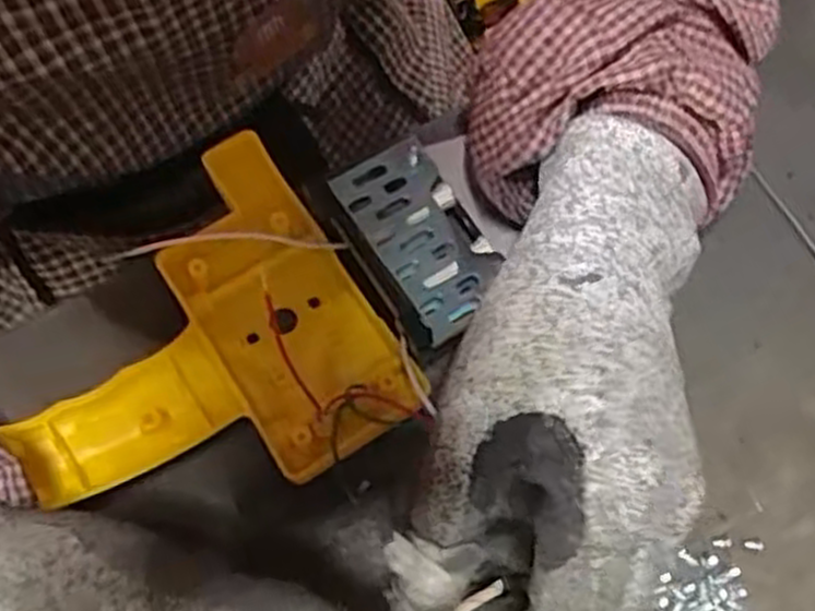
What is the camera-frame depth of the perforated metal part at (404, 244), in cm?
32.7
